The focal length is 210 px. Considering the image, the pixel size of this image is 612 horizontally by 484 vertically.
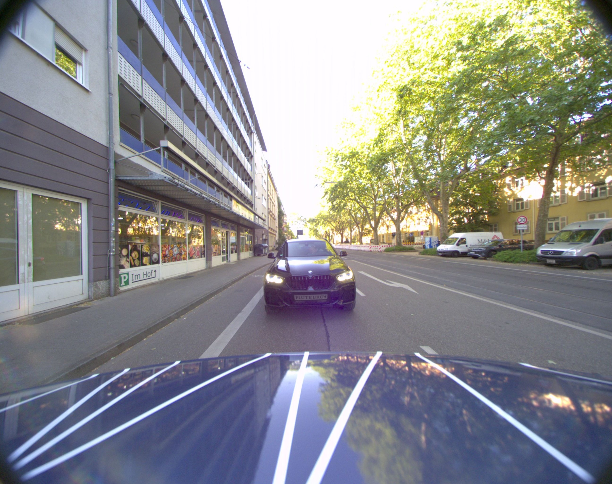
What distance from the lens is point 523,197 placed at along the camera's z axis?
26614mm

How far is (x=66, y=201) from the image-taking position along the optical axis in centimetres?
468

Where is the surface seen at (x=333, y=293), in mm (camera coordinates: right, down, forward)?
(518, 957, 4161)

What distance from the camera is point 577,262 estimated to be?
35.4ft

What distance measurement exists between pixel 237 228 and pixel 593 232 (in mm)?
21837

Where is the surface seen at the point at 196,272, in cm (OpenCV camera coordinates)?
(-556, 139, 1079)

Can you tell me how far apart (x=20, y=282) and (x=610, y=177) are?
36375 mm

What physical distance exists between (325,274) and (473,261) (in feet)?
59.9

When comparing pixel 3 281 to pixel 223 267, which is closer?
pixel 3 281

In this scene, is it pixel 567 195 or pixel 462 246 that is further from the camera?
pixel 567 195

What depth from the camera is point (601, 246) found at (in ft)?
35.4

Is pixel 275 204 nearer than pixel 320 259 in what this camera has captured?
No

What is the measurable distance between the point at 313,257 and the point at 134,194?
580 centimetres

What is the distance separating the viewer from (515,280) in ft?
28.2

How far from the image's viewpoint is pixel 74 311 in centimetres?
479

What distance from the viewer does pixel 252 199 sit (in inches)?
962

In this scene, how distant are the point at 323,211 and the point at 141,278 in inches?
2691

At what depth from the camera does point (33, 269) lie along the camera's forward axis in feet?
13.7

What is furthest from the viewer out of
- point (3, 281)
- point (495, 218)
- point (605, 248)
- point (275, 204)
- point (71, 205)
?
point (275, 204)

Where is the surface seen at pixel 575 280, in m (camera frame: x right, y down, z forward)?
(10.38, 1.40, 8.32)

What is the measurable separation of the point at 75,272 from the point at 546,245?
20.7 m

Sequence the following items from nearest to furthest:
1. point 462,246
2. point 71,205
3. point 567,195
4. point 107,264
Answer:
point 71,205 < point 107,264 < point 462,246 < point 567,195

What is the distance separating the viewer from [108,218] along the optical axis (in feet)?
18.1
